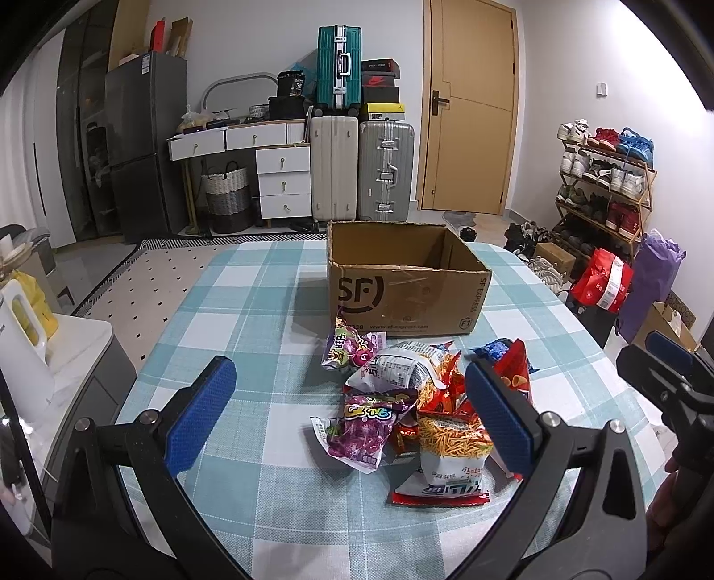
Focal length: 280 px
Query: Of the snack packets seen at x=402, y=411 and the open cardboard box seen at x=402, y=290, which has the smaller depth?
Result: the snack packets
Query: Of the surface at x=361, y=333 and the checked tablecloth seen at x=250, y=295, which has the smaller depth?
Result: the surface at x=361, y=333
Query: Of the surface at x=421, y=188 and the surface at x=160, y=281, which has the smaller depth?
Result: the surface at x=160, y=281
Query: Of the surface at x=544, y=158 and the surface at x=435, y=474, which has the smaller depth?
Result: the surface at x=435, y=474
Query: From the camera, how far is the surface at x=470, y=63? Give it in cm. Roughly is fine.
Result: 158cm
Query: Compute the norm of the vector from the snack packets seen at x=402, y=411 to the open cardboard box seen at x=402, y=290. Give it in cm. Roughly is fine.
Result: 15cm
